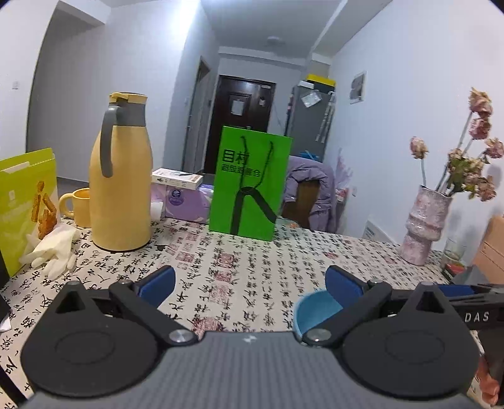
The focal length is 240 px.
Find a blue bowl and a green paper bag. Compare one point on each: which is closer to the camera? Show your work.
Blue bowl: at (315, 307), depth ≈ 31.3 cm
Green paper bag: at (252, 159), depth ≈ 56.8 cm
Compare the depths: 31.3 < 56.8
Answer: blue bowl
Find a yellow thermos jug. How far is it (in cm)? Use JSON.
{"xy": [121, 156], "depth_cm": 37.7}
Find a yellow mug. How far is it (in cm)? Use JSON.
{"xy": [79, 198], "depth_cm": 49.3}
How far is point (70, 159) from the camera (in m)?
2.598
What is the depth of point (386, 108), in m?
1.513
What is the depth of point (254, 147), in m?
0.560
